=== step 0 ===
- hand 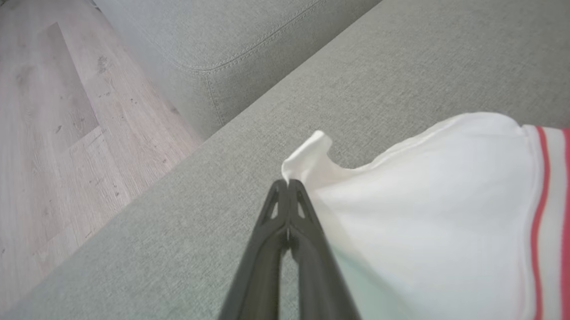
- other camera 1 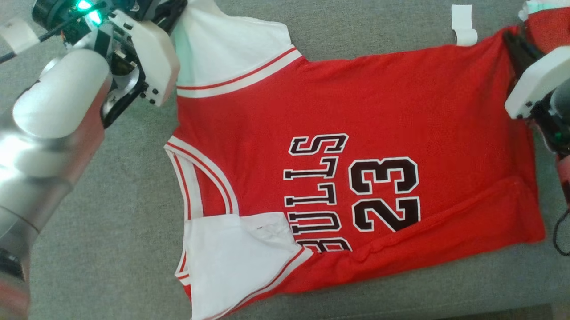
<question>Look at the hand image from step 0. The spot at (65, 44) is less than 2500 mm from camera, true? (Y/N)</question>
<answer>Y</answer>
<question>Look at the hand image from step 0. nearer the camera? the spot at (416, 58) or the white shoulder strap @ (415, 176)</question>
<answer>white shoulder strap @ (415, 176)</answer>
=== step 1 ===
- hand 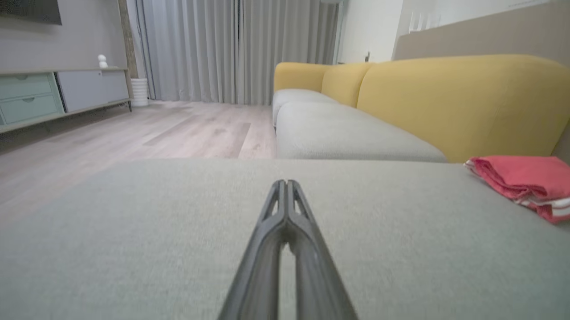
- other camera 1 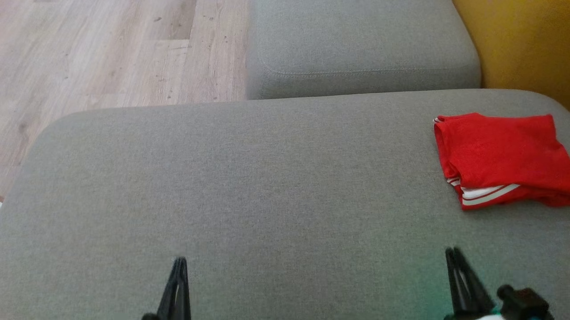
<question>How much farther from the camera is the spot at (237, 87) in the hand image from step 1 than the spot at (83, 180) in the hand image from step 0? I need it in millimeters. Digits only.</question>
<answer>2805</answer>
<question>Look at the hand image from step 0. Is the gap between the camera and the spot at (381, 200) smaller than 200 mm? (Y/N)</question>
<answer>Y</answer>
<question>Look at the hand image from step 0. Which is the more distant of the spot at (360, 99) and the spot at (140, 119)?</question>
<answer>spot at (140, 119)</answer>
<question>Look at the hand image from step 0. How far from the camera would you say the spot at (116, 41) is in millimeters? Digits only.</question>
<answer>1116</answer>
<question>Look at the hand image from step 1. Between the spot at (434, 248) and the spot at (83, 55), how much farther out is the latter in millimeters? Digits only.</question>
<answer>1941</answer>
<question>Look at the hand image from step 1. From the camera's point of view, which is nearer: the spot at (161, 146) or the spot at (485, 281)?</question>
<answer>spot at (485, 281)</answer>
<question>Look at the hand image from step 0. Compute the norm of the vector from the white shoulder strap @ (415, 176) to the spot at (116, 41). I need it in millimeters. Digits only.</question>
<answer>1417</answer>
